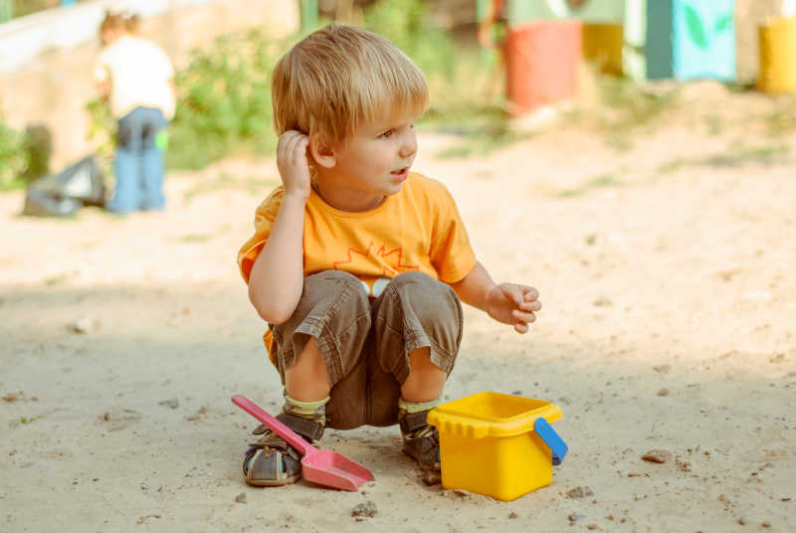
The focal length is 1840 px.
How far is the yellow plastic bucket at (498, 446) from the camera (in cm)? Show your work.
Edge pixels: (439, 449), (567, 449)
Physical size ≈ 25.9 cm
Apparent size = 567 - 439 = 128 px
Depth = focal length · physical size / apparent size = 1840 · 25.9 / 128 = 372.3 cm
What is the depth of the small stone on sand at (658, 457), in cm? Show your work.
Edge pixels: (640, 456), (672, 456)
Physical size ≈ 7.0 cm
Apparent size = 672 - 640 = 32 px
Depth = focal length · physical size / apparent size = 1840 · 7.0 / 32 = 402.5 cm
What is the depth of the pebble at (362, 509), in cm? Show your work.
Edge pixels: (350, 515), (376, 508)
Physical size ≈ 5.5 cm
Apparent size = √((376 - 350)² + (515 - 508)²) = 27 px
Depth = focal length · physical size / apparent size = 1840 · 5.5 / 27 = 374.8 cm
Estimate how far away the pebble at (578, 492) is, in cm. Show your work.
Edge pixels: (566, 494), (593, 492)
Physical size ≈ 5.6 cm
Apparent size = √((593 - 566)² + (494 - 492)²) = 27 px
Depth = focal length · physical size / apparent size = 1840 · 5.6 / 27 = 381.6 cm
